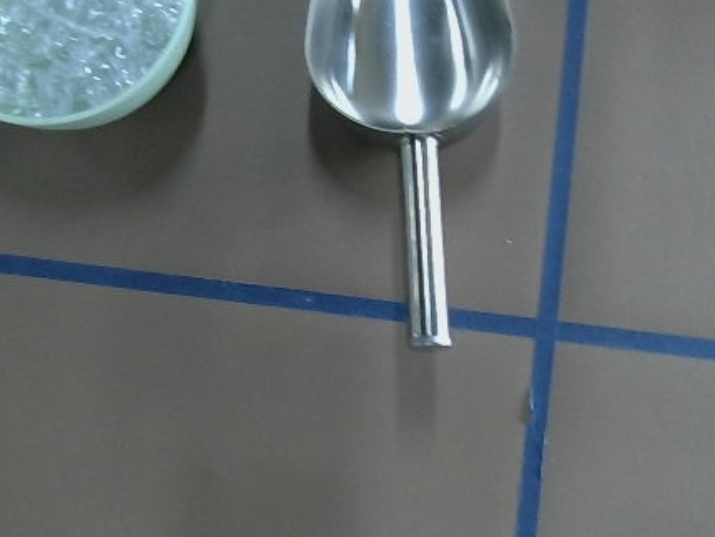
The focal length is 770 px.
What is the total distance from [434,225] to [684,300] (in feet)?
0.449

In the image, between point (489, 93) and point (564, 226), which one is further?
point (564, 226)

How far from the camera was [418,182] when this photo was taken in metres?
0.341

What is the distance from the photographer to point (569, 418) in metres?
0.370

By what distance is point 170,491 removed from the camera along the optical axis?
375 millimetres

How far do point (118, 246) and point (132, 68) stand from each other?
0.088 m

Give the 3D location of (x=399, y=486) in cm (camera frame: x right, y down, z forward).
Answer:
(2.1, 10.6, 36.9)

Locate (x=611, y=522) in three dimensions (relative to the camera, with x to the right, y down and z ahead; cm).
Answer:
(12.1, 12.2, 36.2)

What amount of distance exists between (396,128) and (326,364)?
0.119 m

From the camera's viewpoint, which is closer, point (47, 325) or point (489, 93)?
point (489, 93)

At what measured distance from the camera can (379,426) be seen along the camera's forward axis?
1.227ft

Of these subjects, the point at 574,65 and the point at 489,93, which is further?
the point at 574,65

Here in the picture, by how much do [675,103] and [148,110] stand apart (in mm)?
269

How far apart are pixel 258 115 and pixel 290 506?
0.197 meters

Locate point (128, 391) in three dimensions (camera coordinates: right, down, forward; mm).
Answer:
(-114, 61, 383)

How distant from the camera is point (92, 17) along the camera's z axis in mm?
373

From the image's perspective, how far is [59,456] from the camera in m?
0.380

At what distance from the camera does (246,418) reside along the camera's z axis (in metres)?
0.378

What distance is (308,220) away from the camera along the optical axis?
39.0 cm

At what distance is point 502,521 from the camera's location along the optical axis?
365mm

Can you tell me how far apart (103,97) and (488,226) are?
0.637 feet
